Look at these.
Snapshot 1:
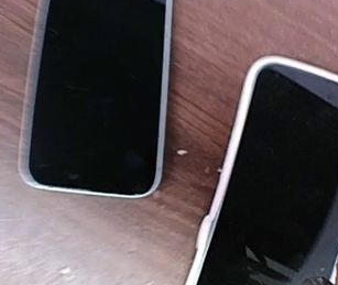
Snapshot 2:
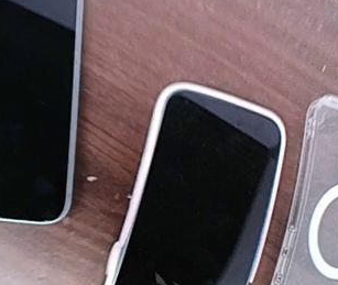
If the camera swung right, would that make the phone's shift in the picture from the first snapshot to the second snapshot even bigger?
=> yes
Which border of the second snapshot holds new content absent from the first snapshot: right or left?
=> right
